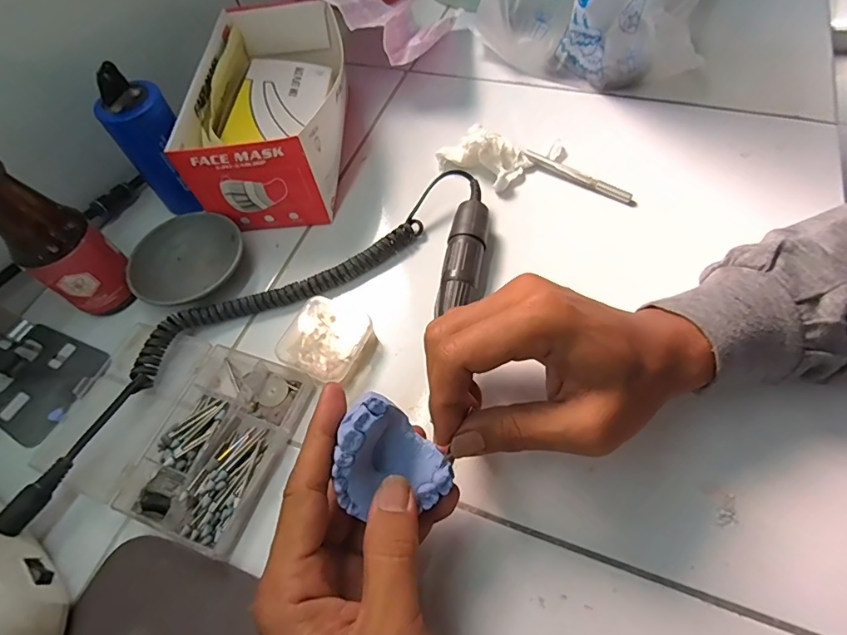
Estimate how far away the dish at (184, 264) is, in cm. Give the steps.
Endpoints: (128, 258), (240, 258)
Real span ≈ 9.1 cm
Span in the image = 240 - 128 = 112 px
Focal length ≈ 480 px
Distance = focal length × real span / span in the image = 480 × 9.1 / 112 = 39.0 cm
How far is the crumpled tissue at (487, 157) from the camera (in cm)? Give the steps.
Endpoints: (444, 146), (522, 176)
Real span ≈ 7.1 cm
Span in the image = √((522 - 444)² + (176 - 146)²) = 84 px
Distance = focal length × real span / span in the image = 480 × 7.1 / 84 = 40.6 cm
